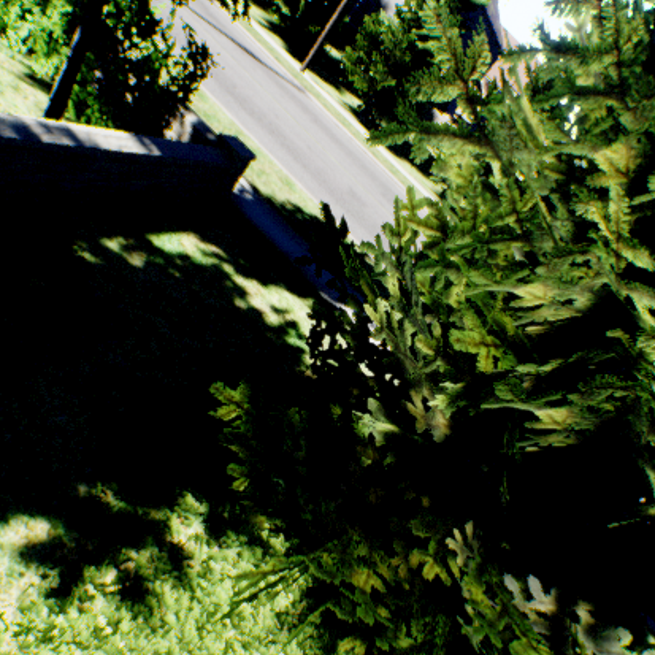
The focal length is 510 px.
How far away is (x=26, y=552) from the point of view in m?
3.08

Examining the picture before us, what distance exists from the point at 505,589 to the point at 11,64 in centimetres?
853

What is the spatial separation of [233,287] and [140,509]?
11.6 ft

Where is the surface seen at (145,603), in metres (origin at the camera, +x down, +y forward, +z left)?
(1.78, 3.23, 1.16)

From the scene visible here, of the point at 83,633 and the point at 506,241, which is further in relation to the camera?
the point at 83,633

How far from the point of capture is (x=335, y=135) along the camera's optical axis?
1815 centimetres

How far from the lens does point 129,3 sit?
6.46 meters

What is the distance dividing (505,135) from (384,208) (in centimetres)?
1270

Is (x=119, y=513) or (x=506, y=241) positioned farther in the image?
(x=119, y=513)

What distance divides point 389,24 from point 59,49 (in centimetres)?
1837

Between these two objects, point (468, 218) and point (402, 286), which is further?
point (402, 286)

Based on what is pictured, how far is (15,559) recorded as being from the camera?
3.02 metres

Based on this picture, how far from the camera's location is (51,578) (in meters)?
3.06

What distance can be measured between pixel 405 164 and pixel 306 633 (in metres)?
22.8

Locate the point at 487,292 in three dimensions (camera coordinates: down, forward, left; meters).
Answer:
(-0.19, 2.79, -0.90)

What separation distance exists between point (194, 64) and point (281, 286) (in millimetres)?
3028

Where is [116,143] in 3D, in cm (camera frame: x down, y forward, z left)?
(-194, 573, 222)

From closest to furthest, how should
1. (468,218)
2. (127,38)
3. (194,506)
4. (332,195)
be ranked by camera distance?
(468,218) < (194,506) < (127,38) < (332,195)

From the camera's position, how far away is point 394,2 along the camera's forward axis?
2873 centimetres

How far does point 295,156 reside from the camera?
1306 cm

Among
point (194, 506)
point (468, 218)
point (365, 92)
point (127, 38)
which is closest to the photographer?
point (468, 218)

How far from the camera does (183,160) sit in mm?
6680

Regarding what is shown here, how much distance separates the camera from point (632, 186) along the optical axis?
242cm
